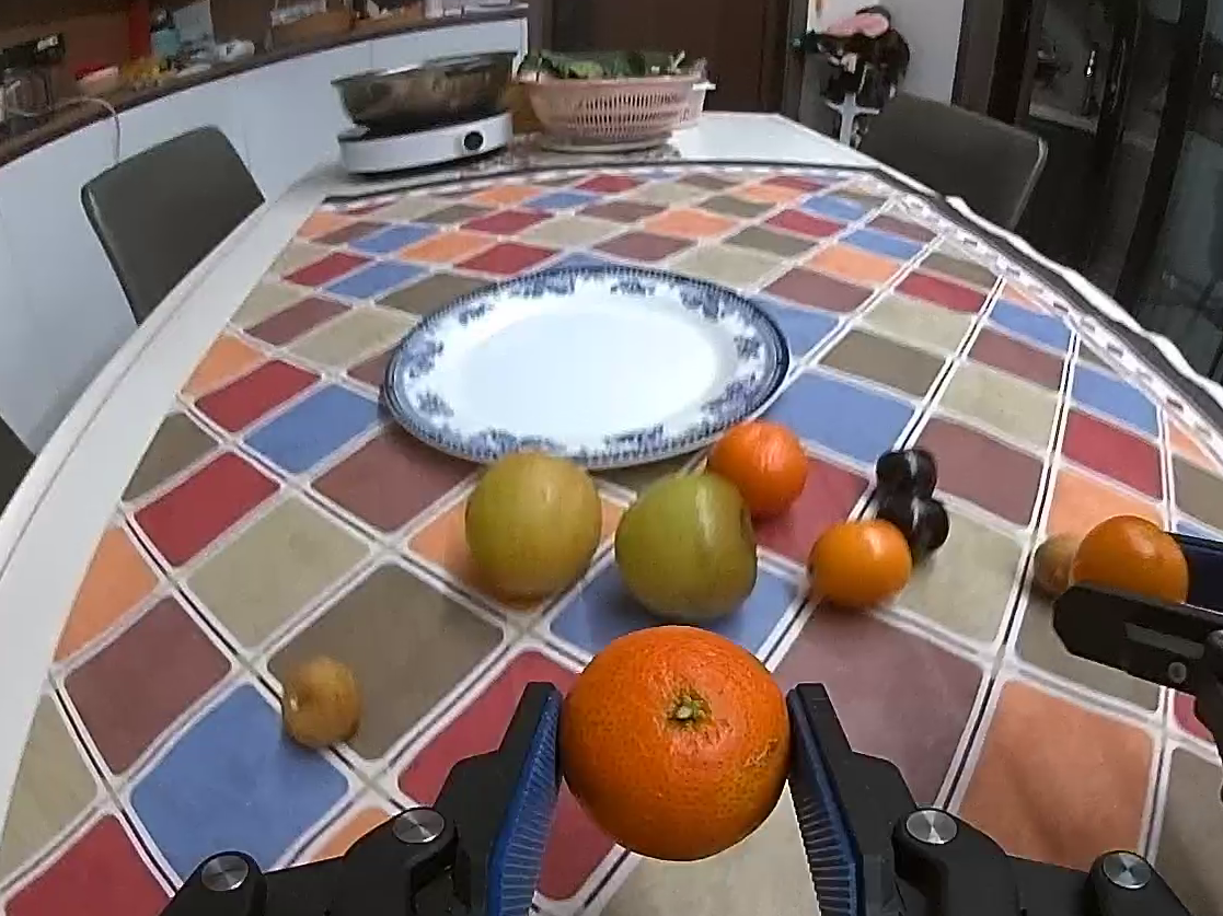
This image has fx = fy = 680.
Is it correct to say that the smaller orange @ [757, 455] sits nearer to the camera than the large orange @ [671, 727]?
no
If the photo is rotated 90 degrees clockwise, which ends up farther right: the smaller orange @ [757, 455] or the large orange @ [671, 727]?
the smaller orange
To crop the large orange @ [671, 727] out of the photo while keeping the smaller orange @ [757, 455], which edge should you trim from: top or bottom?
bottom
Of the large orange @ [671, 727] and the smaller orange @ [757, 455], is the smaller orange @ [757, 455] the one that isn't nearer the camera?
yes
